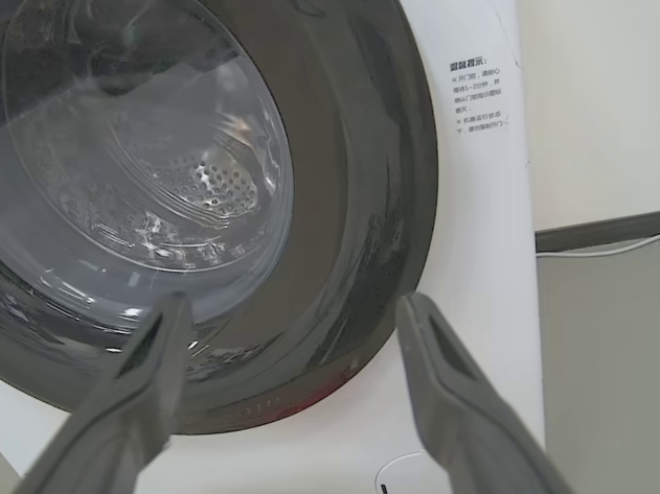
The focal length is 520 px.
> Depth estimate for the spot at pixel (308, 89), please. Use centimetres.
26.7 centimetres
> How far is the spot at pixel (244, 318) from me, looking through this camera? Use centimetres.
34.7 centimetres
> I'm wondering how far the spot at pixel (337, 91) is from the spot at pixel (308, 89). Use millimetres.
16 millimetres
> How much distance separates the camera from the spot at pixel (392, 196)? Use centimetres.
28.9 centimetres
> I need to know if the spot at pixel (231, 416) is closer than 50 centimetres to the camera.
Yep
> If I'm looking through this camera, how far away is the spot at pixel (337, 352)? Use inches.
13.3 inches
